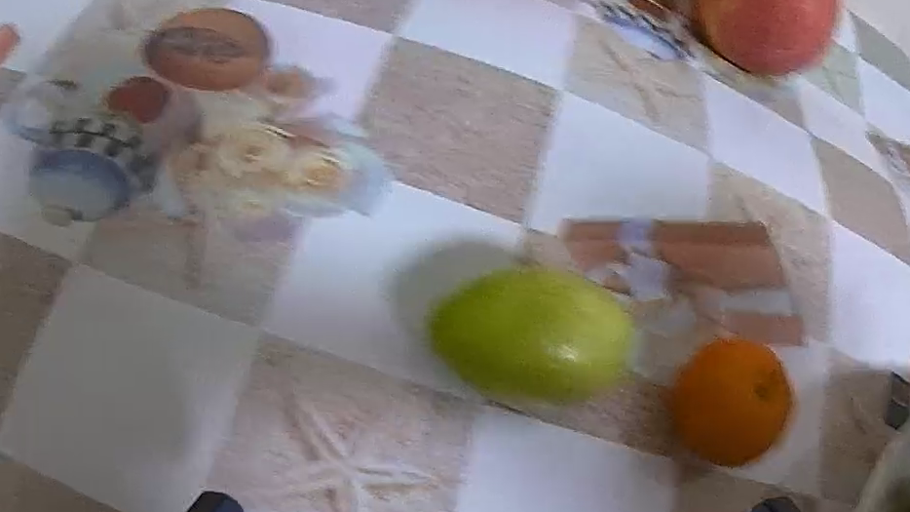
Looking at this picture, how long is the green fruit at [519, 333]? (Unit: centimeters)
5.4 centimeters
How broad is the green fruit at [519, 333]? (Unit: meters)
0.033 meters
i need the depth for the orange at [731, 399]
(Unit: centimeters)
16.1 centimeters
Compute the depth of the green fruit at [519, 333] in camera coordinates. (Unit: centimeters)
14.6 centimeters
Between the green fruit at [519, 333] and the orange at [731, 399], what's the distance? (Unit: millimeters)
67 millimeters
